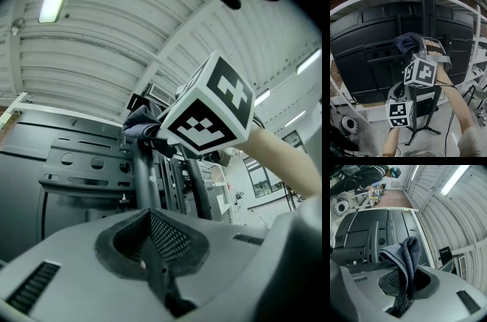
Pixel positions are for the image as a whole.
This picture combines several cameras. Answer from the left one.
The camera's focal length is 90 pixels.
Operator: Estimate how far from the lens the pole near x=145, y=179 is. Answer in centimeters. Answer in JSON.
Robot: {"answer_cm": 18.8}
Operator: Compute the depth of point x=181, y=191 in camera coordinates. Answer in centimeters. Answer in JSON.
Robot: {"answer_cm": 29.8}
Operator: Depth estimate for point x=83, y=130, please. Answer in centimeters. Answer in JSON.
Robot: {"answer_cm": 28.0}
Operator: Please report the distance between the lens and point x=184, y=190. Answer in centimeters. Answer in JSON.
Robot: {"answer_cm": 32.0}
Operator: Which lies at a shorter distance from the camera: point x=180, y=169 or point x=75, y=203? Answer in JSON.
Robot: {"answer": "point x=75, y=203"}
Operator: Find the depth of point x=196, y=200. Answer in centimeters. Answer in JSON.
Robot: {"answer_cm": 31.0}
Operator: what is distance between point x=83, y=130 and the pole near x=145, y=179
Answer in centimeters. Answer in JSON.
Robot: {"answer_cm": 31.3}
